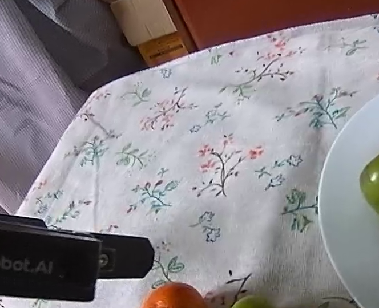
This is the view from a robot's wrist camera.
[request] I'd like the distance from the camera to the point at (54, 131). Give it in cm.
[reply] 59.6 cm or so.
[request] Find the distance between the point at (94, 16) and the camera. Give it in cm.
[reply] The depth is 54.8 cm.
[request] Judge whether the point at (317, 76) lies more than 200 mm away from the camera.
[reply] Yes
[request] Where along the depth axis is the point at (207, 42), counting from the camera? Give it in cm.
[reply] About 39.5 cm from the camera.
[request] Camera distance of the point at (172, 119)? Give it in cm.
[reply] The point at (172, 119) sits about 35.4 cm away.
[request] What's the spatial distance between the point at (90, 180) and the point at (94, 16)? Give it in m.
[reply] Approximately 0.297 m.
